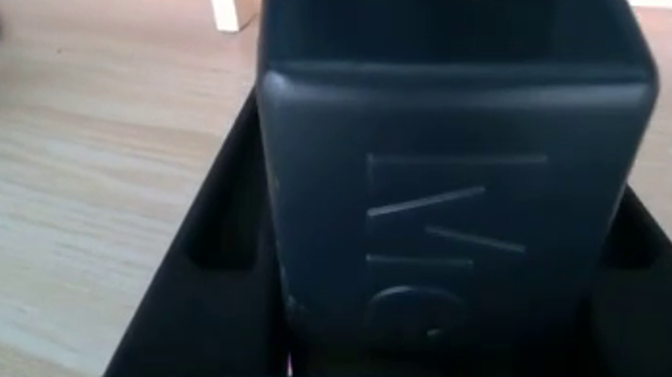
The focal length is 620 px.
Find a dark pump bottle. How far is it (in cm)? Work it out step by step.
Position in the image: (459, 83)
Opposite edges: (260, 56), (649, 56)
Size in the image = 649 - 260 = 389 px
Actual size ~ 3.6 cm
Depth = focal length * actual size / size in the image = 620 * 3.6 / 389 = 5.7 cm
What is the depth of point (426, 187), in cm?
6.1
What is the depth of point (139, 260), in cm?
27.3
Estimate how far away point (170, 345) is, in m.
0.070
